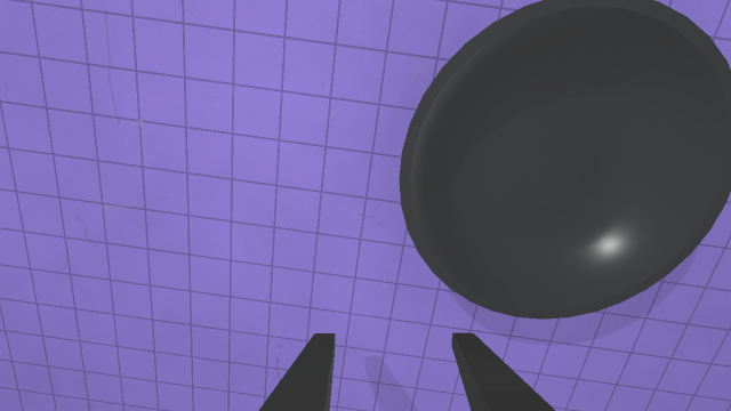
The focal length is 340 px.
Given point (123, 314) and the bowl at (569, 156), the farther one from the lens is point (123, 314).
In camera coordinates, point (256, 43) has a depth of one hundred millimetres.
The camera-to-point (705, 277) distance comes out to one hundred sixteen millimetres.
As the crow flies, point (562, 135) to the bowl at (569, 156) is seven millimetres.
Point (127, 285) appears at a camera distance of one hundred twenty-six millimetres.
